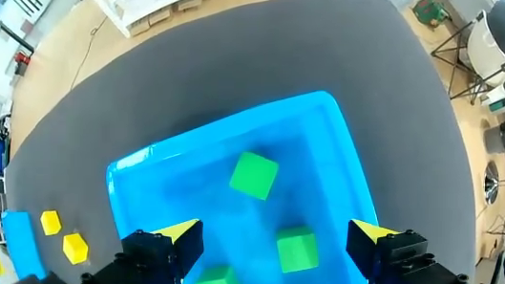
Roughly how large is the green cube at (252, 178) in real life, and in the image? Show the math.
Actual span ≈ 2.9 cm
Endpoints: (246, 193), (261, 157)
Apparent span = sqrt((261 - 246)^2 + (193 - 157)^2) = 39 px
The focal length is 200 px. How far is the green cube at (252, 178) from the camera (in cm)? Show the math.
Distance from the camera = focal length * actual span / apparent span = 200 * 2.9 / 39 = 14.9 cm
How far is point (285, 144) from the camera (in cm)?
18.3
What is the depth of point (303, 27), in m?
0.210
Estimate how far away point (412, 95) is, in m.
0.204
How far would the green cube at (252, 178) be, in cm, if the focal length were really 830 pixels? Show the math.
Distance from the camera = focal length * actual span / apparent span = 830 * 2.9 / 39 = 61.7 cm
